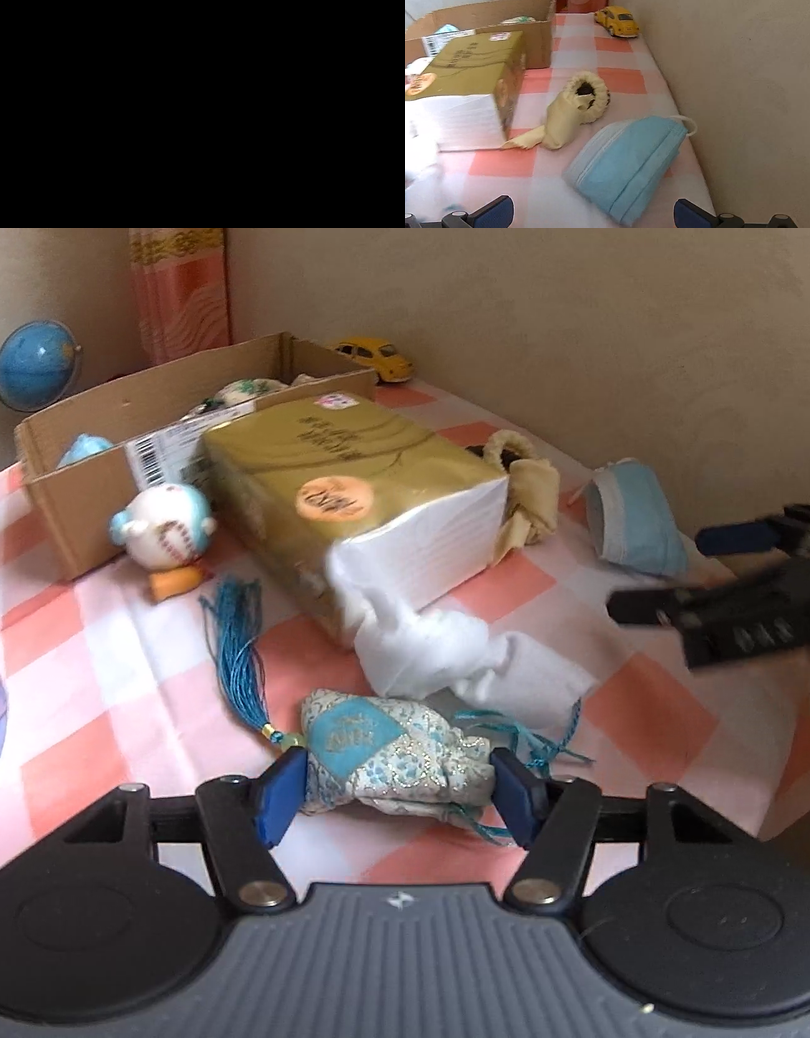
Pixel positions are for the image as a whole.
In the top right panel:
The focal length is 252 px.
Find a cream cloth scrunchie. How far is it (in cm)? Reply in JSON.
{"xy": [576, 110], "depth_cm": 19.4}
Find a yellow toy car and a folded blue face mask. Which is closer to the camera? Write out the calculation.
Yellow toy car: pixel (618, 20), depth ≈ 38.2 cm
Folded blue face mask: pixel (629, 163), depth ≈ 16.3 cm
Comparison: 16.3 < 38.2
Closer to the camera: folded blue face mask
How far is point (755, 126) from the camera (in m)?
0.142
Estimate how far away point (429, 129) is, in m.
0.182
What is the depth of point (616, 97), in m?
0.266
